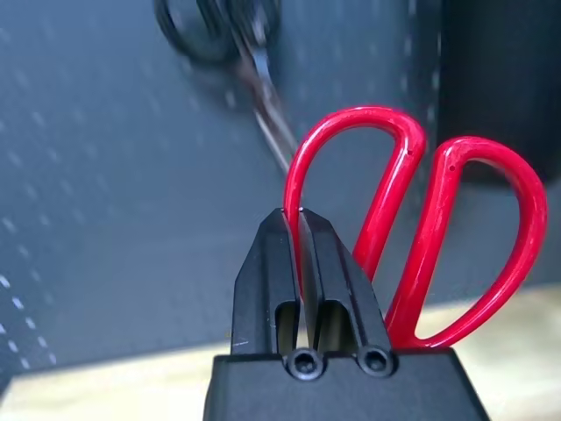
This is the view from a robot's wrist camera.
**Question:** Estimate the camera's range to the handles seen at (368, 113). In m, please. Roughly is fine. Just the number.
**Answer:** 0.12

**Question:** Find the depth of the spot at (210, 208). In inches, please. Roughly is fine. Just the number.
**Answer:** 10

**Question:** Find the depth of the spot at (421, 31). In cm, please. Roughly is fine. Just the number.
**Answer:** 21

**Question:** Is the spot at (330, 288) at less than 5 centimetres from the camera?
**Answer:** No

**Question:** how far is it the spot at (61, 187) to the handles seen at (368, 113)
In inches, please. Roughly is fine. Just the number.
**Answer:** 8

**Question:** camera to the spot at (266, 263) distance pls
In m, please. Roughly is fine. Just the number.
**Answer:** 0.09

